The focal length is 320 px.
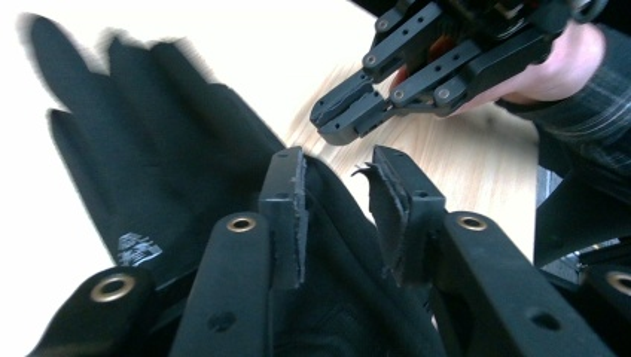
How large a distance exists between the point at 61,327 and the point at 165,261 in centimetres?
11.2

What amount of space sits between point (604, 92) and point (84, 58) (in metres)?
0.337

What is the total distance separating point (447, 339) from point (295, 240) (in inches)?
1.65

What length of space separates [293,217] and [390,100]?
0.390 feet

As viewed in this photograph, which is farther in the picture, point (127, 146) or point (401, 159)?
point (127, 146)

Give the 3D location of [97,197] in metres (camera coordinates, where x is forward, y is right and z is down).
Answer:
(0.163, -0.111, 0.009)

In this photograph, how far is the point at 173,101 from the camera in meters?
0.206

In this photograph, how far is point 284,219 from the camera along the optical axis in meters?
0.080

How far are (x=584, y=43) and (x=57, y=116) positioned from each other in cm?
30.5

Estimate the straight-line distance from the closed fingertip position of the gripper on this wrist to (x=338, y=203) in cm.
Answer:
8.8

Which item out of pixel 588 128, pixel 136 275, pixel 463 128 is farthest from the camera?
pixel 463 128

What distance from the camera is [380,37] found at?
0.188 meters

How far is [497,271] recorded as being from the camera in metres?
0.060

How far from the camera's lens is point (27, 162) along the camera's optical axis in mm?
160

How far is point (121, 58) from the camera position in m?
0.210

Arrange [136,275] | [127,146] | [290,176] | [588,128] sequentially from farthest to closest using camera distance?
[588,128] → [127,146] → [290,176] → [136,275]

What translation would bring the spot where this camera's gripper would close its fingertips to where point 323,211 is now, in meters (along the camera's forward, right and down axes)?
(0.084, -0.005, 0.018)

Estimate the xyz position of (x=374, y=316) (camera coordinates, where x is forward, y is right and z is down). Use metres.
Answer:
(0.176, 0.032, 0.075)

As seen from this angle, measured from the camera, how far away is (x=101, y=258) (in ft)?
0.474

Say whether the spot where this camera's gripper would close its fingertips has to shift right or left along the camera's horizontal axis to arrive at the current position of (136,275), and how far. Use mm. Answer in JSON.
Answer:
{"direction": "left", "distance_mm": 45}

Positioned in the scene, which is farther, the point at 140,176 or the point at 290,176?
the point at 140,176

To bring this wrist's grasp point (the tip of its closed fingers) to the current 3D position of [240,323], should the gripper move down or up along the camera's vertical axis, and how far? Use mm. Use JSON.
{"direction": "down", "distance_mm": 21}

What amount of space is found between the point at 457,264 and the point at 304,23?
0.281 m

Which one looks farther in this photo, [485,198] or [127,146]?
[485,198]

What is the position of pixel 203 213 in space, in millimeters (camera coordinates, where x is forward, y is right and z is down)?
(179, -62, 19)

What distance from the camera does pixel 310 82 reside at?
0.832ft

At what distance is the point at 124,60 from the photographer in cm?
21.0
